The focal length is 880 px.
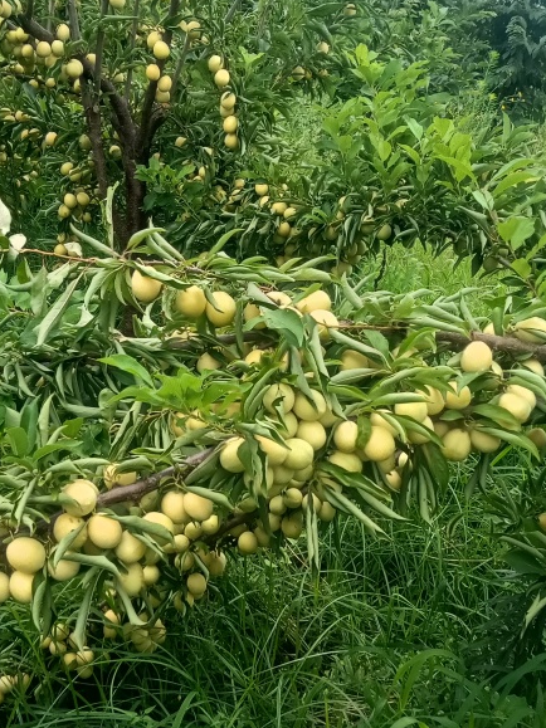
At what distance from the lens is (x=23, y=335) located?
1.20 meters

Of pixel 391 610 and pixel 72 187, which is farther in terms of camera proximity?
pixel 72 187

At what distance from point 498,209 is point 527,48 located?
9.57 meters

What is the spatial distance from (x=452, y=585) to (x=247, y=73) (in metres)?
1.44

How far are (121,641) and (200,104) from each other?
4.63ft

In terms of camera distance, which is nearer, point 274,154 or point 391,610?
point 391,610

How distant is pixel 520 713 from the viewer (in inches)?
56.8

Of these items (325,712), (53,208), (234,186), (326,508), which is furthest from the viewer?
(53,208)

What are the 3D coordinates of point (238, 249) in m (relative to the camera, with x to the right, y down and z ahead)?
(-0.09, -0.29, 2.29)

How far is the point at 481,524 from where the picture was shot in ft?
8.47

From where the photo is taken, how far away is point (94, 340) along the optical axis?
1224 mm

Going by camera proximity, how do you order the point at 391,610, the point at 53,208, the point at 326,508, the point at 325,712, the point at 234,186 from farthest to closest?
the point at 53,208, the point at 234,186, the point at 391,610, the point at 325,712, the point at 326,508

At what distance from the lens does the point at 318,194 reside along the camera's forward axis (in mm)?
2152

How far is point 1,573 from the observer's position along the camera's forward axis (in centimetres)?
85

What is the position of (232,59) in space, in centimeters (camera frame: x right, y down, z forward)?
(-11, -80, 238)

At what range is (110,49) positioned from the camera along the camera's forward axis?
2453 mm

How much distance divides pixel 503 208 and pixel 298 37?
977mm

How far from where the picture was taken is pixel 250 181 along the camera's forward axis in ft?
8.07

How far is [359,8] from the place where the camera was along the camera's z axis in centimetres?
256

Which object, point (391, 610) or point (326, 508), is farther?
point (391, 610)

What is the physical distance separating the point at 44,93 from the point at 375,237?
1.14 m

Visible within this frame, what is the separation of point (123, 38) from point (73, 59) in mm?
231

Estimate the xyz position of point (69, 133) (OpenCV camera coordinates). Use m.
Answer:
(-0.64, -0.72, 2.84)
